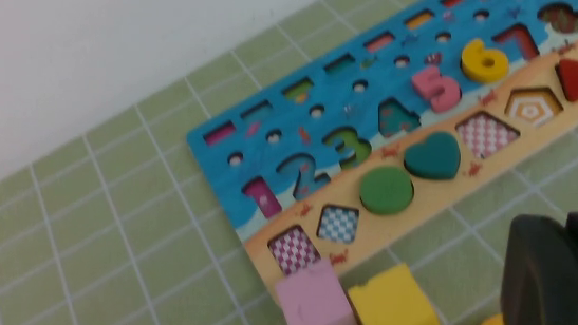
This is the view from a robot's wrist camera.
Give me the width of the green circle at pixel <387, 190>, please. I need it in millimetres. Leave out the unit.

35

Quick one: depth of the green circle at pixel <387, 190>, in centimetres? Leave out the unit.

42.6

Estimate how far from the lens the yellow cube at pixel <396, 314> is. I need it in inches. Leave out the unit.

13.4

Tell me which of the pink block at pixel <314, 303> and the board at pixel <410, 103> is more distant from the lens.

board

